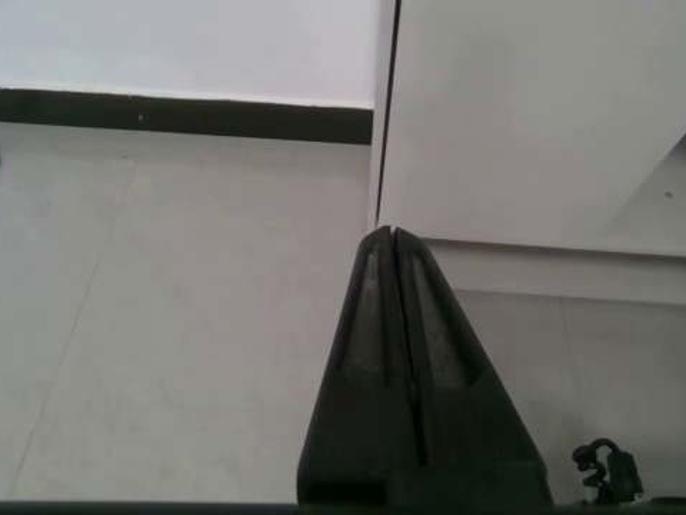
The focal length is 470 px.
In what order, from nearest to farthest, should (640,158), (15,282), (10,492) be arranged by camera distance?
(640,158), (10,492), (15,282)

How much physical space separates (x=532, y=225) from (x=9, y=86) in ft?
2.75

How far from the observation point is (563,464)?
0.58 m

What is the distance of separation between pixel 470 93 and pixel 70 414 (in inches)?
23.84

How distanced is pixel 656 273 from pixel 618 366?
156mm

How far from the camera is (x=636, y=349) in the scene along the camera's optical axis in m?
0.65

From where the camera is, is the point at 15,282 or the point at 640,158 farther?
the point at 15,282

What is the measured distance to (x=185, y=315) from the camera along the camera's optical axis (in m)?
0.67

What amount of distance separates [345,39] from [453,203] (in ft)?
1.03

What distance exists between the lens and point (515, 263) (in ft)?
2.25

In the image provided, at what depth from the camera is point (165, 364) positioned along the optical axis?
2.072 feet

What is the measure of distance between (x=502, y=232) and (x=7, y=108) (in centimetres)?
83.1

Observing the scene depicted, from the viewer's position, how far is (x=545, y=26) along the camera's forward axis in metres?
0.33

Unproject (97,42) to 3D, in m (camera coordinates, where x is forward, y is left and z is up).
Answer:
(0.697, 0.363, 0.318)

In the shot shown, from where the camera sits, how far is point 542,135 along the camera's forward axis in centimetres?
41.5

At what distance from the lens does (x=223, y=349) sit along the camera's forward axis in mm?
643

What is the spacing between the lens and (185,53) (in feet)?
2.30

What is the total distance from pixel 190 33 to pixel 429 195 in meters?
0.44

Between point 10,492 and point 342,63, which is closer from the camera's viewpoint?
point 10,492

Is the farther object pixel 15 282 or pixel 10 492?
pixel 15 282

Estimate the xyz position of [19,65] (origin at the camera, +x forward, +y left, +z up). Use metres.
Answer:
(0.740, 0.509, 0.302)

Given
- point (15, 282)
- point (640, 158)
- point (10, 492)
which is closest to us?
point (640, 158)

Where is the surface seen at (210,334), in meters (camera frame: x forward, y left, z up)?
(0.654, 0.186, -0.107)
